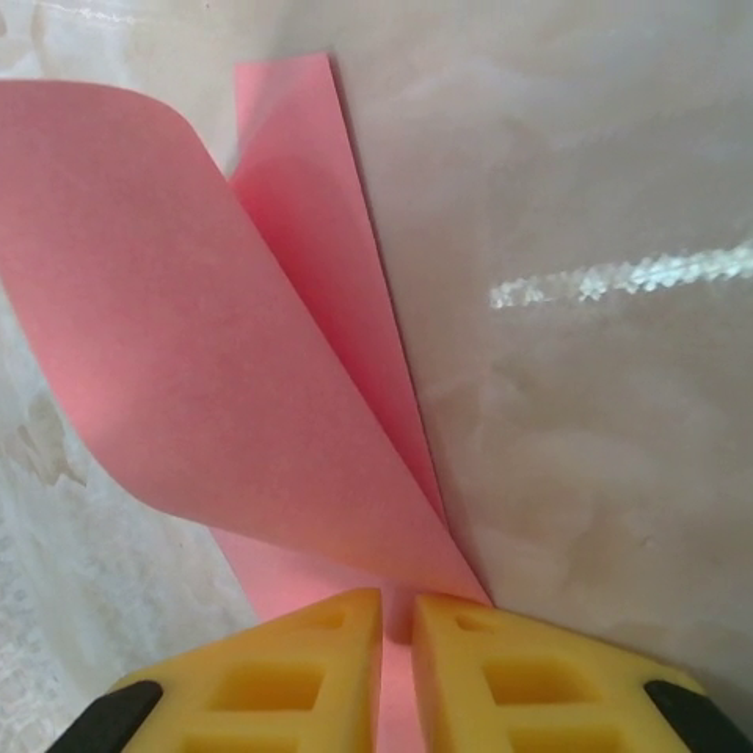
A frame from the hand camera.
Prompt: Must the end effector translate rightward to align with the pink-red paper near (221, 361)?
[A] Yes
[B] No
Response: [B]

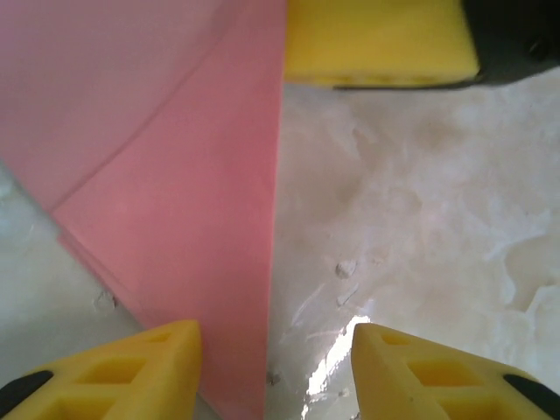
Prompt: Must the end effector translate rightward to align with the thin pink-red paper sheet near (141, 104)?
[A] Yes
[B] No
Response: [B]

